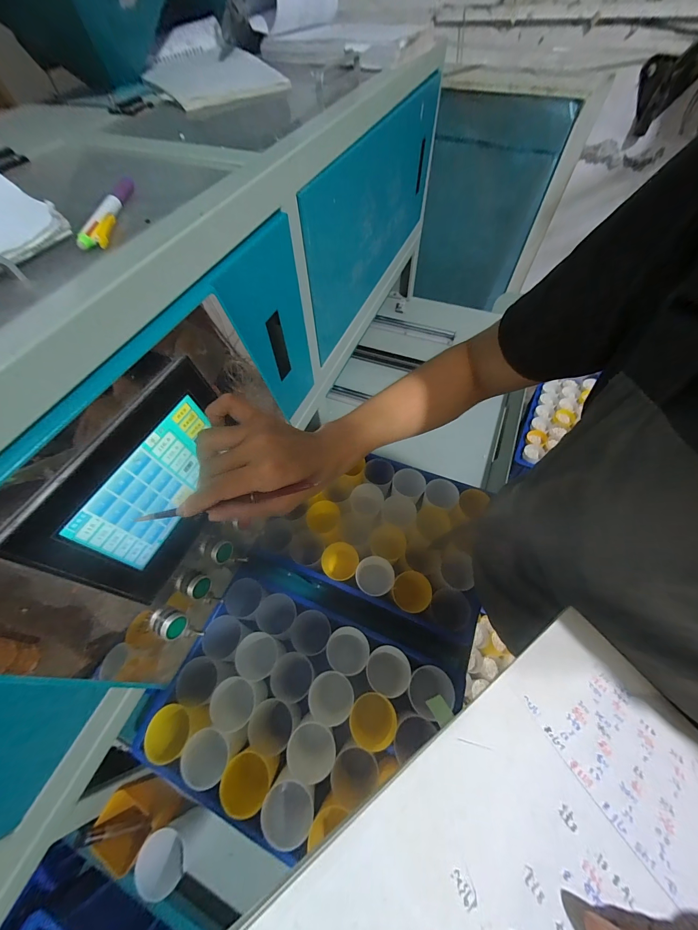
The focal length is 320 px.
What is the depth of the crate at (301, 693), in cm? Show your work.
Opposite edges: (396, 611), (246, 835)
Actual size across the line of sight ~ 42.2 cm
Size in pixels = sqrt((396 - 246)**2 + (835 - 611)**2) = 270 px
Distance from the camera = focal length * actual size / size in pixels = 320 * 42.2 / 270 = 50.0 cm
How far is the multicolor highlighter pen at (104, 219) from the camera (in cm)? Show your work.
Opposite edges: (132, 181), (83, 251)
Actual size across the line of sight ~ 8.2 cm
Size in pixels = sqrt((132 - 83)**2 + (251 - 181)**2) = 85 px
Distance from the camera = focal length * actual size / size in pixels = 320 * 8.2 / 85 = 30.9 cm
